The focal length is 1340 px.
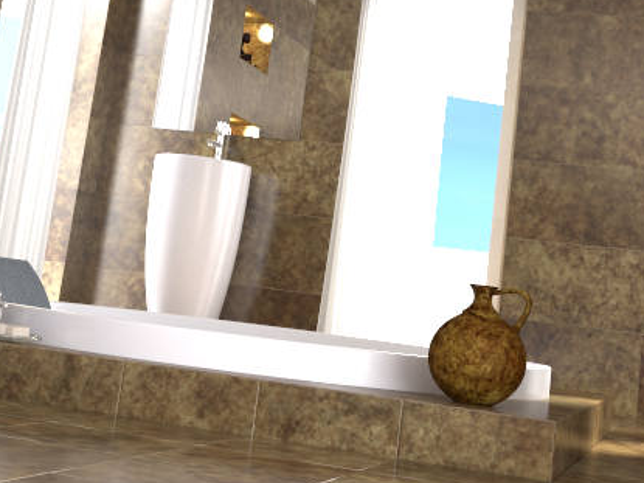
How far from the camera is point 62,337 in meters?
3.47

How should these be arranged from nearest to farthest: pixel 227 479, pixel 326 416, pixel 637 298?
pixel 227 479, pixel 326 416, pixel 637 298

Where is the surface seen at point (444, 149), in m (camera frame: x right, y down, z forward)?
(2.01, -1.50, 22.01)

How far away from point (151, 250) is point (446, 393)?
327cm

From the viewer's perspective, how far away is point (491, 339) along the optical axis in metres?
3.14

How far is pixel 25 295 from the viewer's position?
4462 mm

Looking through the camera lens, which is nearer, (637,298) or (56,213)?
(637,298)

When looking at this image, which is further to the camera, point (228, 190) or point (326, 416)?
point (228, 190)

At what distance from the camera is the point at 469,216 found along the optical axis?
2213 centimetres

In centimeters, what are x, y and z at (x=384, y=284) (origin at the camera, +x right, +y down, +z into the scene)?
(29, 19, 634)

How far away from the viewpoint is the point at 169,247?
6220mm

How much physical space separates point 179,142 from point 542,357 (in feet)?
6.70

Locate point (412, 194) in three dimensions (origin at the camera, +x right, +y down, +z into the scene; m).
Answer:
(0.42, -0.22, 6.35)

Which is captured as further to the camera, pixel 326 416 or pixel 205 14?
pixel 205 14

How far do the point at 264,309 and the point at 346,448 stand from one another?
11.3 ft

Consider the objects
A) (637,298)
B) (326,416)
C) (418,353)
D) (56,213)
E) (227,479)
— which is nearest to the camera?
(227,479)

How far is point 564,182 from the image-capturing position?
6.19 meters

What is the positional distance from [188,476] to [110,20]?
469 centimetres

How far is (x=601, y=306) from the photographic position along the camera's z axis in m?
6.11

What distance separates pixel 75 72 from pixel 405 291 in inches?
77.3

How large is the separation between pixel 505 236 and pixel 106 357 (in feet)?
11.2

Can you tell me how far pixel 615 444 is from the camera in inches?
168

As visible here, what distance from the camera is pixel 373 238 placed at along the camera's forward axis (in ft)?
21.0
